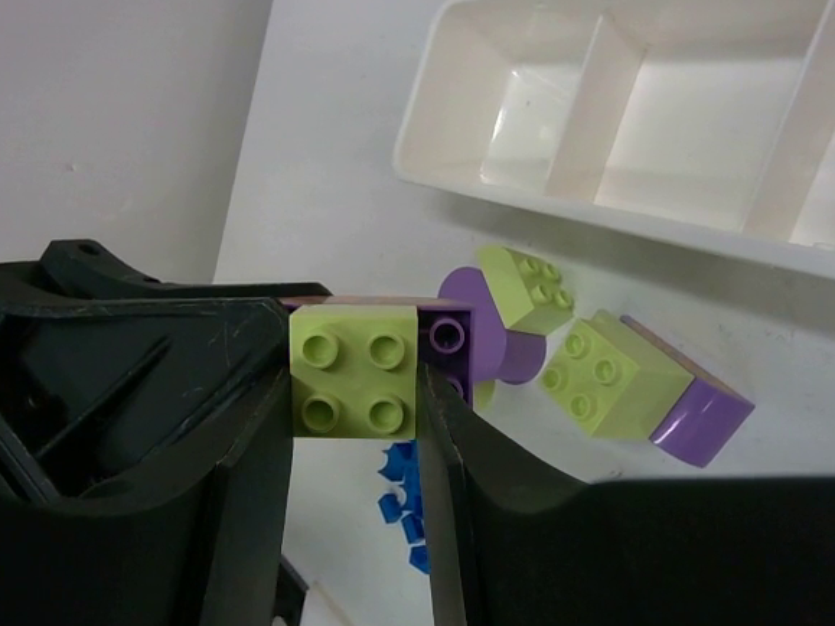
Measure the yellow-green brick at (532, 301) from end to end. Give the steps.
Physical span: about 4.7 cm
Endpoints: (508, 249), (548, 333)
Apparent span = sqrt((548 - 508)^2 + (333 - 249)^2) = 93 px
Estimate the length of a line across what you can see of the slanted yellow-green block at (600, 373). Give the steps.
Physical span: about 4.8 cm
Endpoints: (562, 345), (661, 419)
Apparent span = sqrt((661 - 562)^2 + (419 - 345)^2) = 124 px
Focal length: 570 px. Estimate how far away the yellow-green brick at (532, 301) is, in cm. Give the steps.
Distance = focal length * physical span / apparent span = 570 * 4.7 / 93 = 28.8 cm
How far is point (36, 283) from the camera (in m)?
0.202
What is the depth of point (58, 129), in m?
0.625
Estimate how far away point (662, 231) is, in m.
0.185
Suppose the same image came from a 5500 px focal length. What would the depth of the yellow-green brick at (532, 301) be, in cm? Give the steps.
Distance = focal length * physical span / apparent span = 5500 * 4.7 / 93 = 278.0 cm
